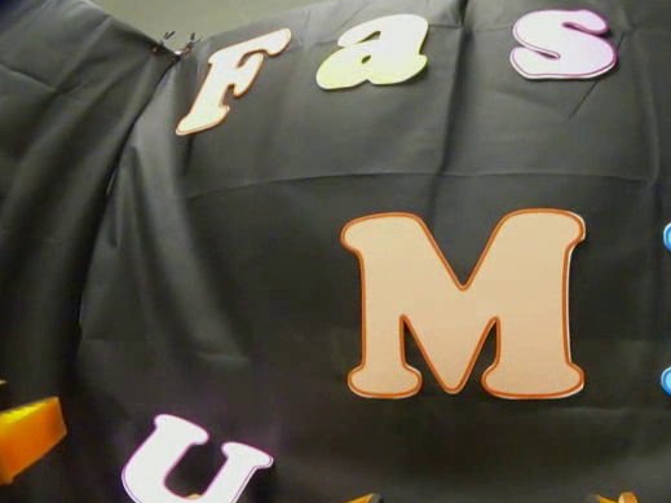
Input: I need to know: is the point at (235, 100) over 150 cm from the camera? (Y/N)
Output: N.
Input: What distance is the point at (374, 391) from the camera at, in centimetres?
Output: I'd estimate 64.4 cm.
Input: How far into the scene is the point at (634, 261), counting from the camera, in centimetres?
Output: About 49.6 cm.
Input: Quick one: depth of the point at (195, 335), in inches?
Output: The camera is 33.1 in from the point at (195, 335).
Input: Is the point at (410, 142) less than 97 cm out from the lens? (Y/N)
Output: Y.
